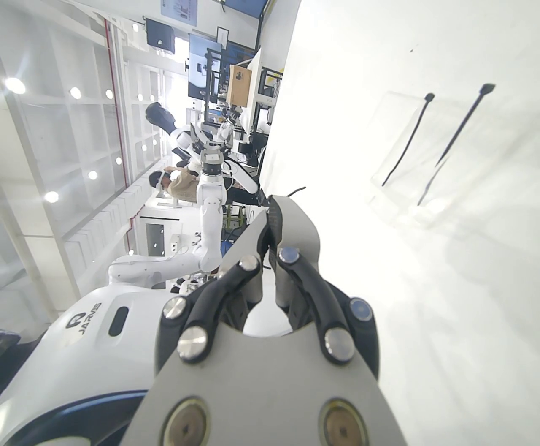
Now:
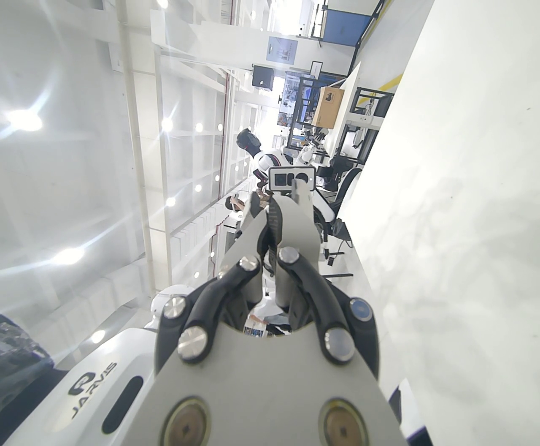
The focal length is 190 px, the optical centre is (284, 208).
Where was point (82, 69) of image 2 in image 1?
out of view
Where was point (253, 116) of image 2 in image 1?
[154, 83]
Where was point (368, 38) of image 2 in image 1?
[270, 12]
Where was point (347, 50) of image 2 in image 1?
[252, 21]
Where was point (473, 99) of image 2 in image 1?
[307, 108]
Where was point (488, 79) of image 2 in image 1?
[311, 99]
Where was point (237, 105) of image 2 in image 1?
[129, 66]
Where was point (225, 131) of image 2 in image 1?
[118, 100]
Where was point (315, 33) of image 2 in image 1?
out of view
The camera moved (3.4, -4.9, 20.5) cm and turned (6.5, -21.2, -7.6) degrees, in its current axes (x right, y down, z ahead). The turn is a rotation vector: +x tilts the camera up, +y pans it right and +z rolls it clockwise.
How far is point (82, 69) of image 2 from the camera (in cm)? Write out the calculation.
In image 1: out of view, so can't triangulate
Depth ≈ 237.5 cm
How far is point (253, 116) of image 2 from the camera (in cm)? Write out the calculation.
In image 1: (154, 83)
Lens distortion: small
Without the rotation = (154, 83) rotated by (-6.5, 21.2, 7.6) degrees = (256, 118)
Shift in x = 256 - 253 = 3 px, too small to triangulate
Depth ≈ 524.9 cm
